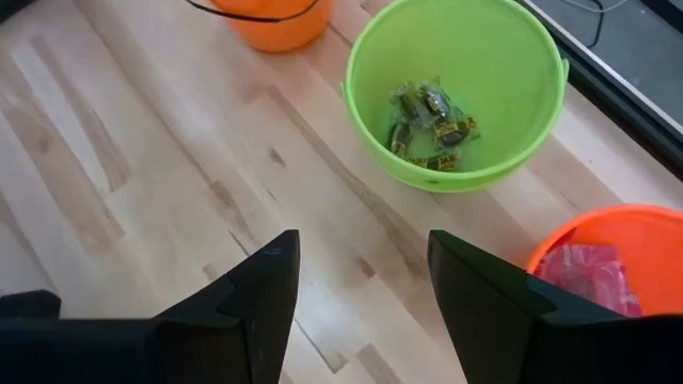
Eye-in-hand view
**how far away is the lime green bucket at (459, 90) from the camera in this shot
Report lengths in centimeters. Number only.**
34.4

**Is it more than 60 cm from the camera to the point at (350, 277)?**
No

**Find the distance between the orange bucket at (623, 254) and the camera. Report lengths in centimeters. Number only.**
26.5

**Tell me how far into the scene the point at (472, 352) sits, measured from the camera. Report lengths in centimeters. Number only.**
8.2

**For this image, determine the depth of the point at (142, 301). Report lengths in centimeters. Number only.**
34.2

